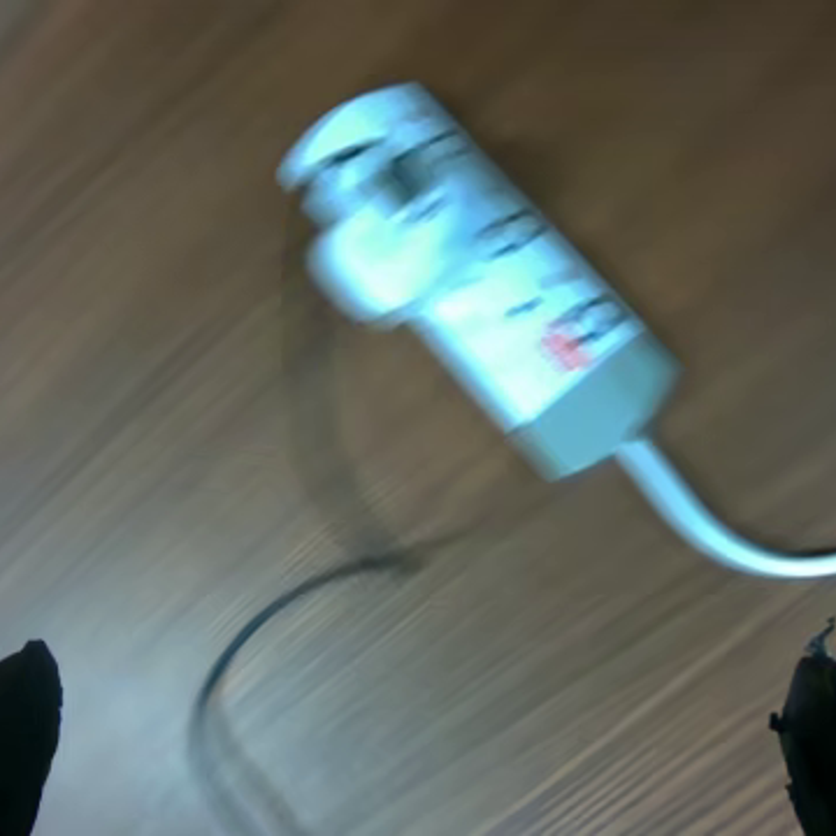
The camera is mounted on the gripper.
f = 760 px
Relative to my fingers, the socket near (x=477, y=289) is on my right.
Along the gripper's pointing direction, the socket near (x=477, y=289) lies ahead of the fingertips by 25.8 centimetres.
